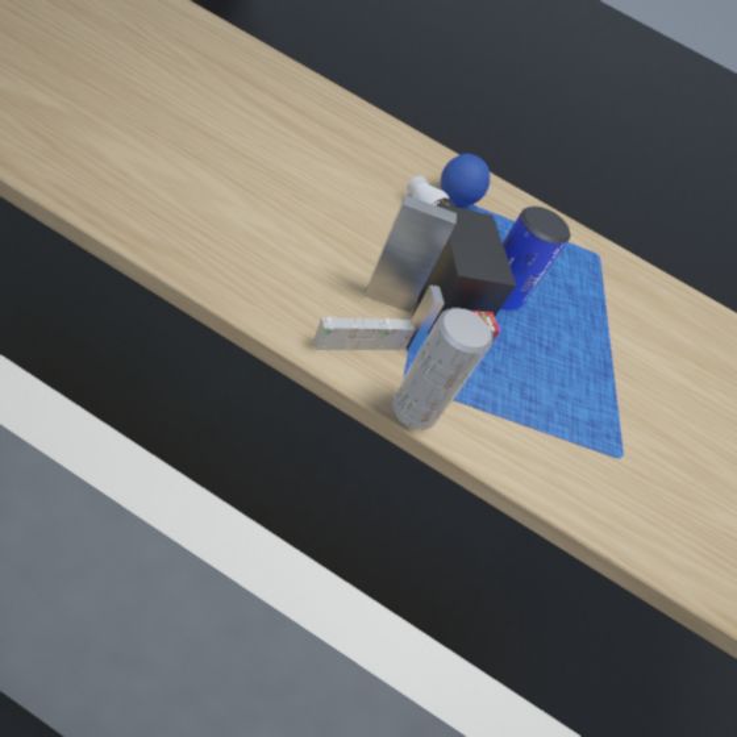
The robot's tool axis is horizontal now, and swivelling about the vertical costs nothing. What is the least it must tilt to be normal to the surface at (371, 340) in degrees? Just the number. 0
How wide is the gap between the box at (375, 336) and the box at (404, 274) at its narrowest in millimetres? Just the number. 50
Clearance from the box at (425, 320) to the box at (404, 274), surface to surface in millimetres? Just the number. 40
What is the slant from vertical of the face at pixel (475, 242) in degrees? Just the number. 90
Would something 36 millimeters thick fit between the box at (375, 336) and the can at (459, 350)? yep
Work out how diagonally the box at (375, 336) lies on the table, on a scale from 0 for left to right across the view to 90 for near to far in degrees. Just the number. 14
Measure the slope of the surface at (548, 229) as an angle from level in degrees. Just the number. 2
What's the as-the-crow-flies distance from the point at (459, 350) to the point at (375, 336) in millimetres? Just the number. 149
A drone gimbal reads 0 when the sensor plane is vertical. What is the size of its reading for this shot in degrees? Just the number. 48
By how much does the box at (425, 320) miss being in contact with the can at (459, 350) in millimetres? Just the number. 52
